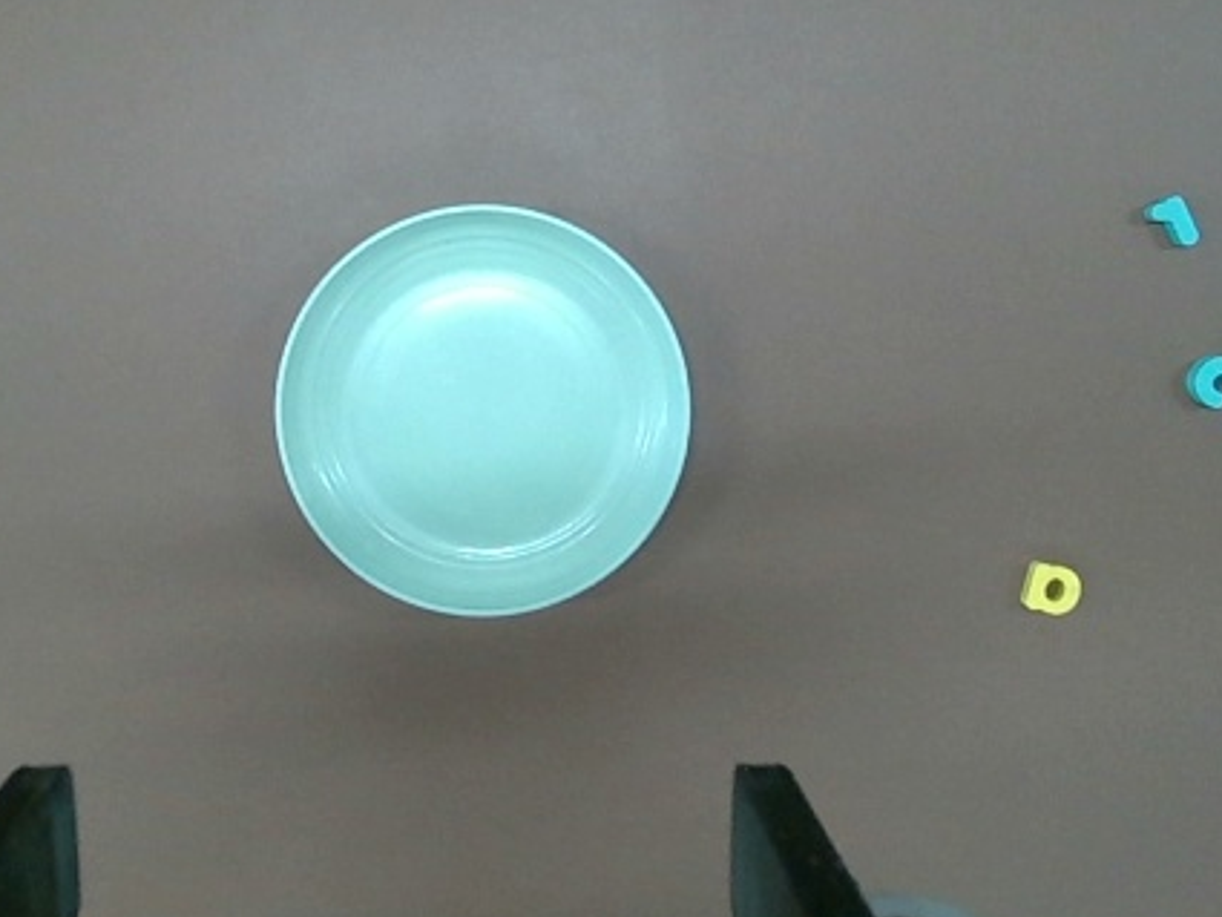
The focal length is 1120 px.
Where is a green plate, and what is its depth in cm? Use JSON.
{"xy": [484, 398], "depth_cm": 54.5}
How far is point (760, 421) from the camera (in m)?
0.55
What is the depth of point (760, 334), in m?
0.55
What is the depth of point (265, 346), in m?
0.56
